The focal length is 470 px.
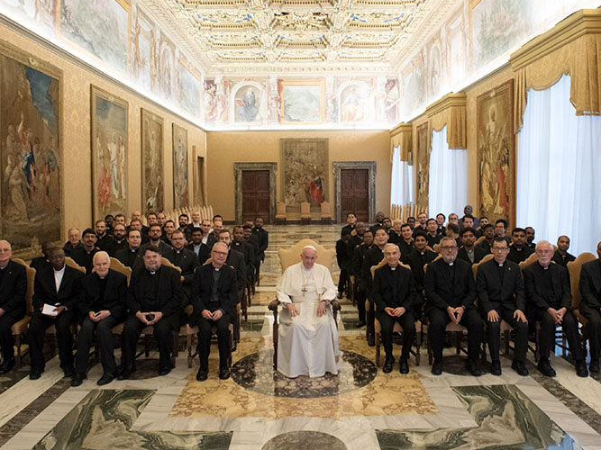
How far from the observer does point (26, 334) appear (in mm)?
5433

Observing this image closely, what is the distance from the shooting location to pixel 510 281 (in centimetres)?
554

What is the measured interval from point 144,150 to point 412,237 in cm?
994

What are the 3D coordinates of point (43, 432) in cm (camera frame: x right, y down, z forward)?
(-220, 177, 411)

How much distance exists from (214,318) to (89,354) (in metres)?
1.57

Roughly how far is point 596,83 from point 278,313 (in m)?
6.08

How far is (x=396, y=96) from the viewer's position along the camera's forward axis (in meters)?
23.6

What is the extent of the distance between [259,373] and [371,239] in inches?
129

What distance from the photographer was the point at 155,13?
1528 cm

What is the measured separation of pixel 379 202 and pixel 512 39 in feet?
48.3

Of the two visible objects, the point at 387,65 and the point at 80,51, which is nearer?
the point at 80,51

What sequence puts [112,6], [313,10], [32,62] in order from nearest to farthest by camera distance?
[32,62], [112,6], [313,10]

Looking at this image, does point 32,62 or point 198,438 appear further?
point 32,62

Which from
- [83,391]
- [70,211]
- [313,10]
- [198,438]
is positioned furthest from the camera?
[313,10]

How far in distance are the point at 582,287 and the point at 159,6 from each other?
1451cm

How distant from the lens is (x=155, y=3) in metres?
14.5

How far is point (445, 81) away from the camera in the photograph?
1576cm

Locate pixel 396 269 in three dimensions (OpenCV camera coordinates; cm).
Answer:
(119, 54, 576)

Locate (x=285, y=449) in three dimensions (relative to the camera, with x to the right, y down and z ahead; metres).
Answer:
(-0.12, 1.79, 3.81)

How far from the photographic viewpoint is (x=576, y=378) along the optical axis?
5048mm

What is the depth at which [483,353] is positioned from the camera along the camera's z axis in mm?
5600

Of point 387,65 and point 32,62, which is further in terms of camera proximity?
point 387,65

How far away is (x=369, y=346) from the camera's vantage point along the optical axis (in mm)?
6395
